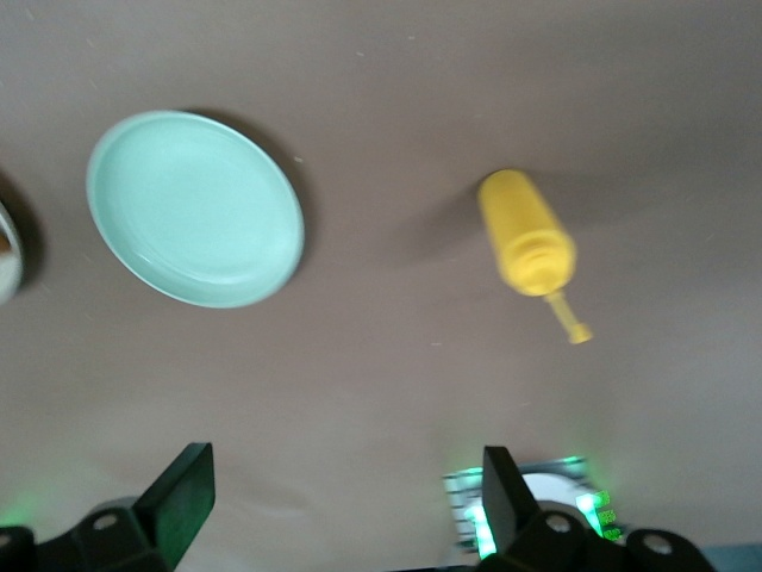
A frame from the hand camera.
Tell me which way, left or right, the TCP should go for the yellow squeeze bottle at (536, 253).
Right.
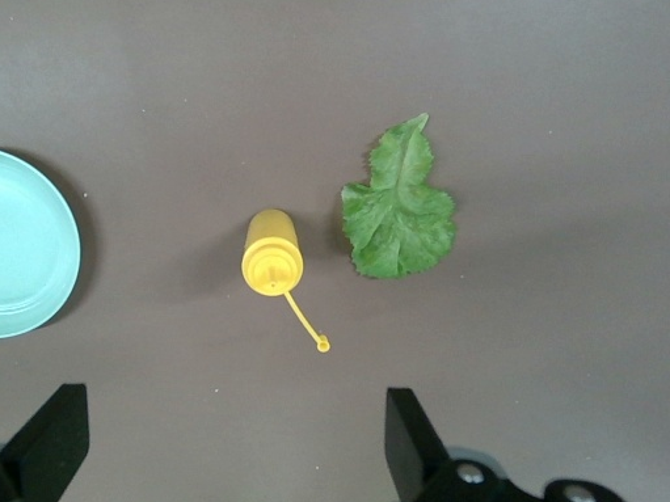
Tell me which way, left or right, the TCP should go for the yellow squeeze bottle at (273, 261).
Right.
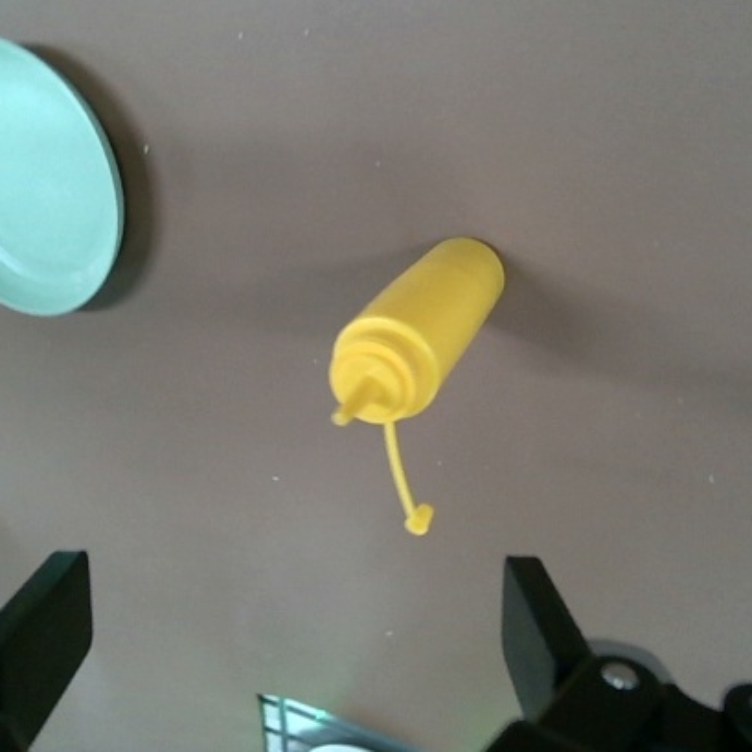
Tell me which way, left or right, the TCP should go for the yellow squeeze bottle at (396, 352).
Right.
